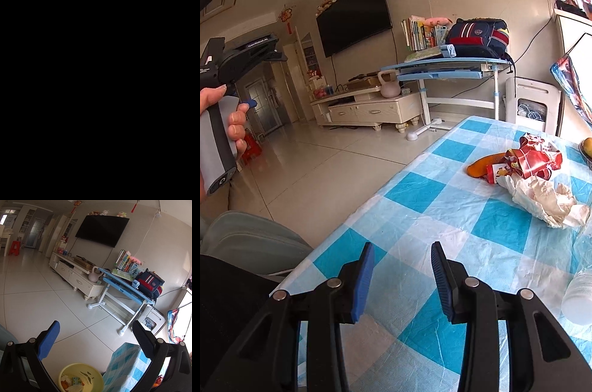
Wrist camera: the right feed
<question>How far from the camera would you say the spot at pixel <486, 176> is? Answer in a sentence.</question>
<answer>In camera coordinates, the spot at pixel <486, 176> has a depth of 0.212m.</answer>
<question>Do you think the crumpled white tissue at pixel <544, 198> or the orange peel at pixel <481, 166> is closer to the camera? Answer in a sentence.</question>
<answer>Out of the crumpled white tissue at pixel <544, 198> and the orange peel at pixel <481, 166>, closest to the camera is the crumpled white tissue.</answer>
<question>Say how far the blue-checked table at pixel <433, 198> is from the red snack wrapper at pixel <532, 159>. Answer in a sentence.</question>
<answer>The distance separating the blue-checked table at pixel <433, 198> and the red snack wrapper at pixel <532, 159> is roughly 0.121m.</answer>
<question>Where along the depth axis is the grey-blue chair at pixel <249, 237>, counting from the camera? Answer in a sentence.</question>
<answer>The depth of the grey-blue chair at pixel <249, 237> is 0.353m.</answer>
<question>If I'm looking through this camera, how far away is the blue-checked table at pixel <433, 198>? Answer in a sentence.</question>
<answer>From where the picture was taken, the blue-checked table at pixel <433, 198> is about 0.206m away.</answer>
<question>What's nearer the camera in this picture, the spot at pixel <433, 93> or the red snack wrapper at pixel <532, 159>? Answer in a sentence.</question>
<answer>Between the spot at pixel <433, 93> and the red snack wrapper at pixel <532, 159>, the one closer to the camera is the red snack wrapper at pixel <532, 159>.</answer>
